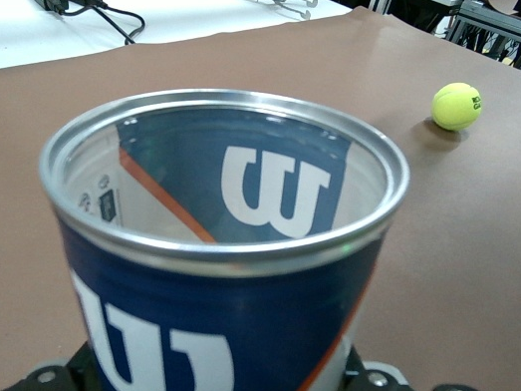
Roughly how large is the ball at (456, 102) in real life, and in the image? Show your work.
Real span ≈ 6.9 cm
Opposite edges: (456, 83), (456, 131)
Apparent span = 131 − 83 = 48 px
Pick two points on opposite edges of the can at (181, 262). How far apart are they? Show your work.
Real span ≈ 7.1 cm
Opposite edges: (69, 262), (375, 262)
Apparent span = 375 − 69 = 306 px
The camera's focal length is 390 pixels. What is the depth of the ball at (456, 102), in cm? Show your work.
Depth = focal length × real span / apparent span = 390 × 6.9 / 48 = 56.1 cm
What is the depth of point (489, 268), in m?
0.366
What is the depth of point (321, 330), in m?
0.086
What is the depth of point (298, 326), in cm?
8.1
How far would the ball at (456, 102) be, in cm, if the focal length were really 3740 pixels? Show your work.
Depth = focal length × real span / apparent span = 3740 × 6.9 / 48 = 537.6 cm
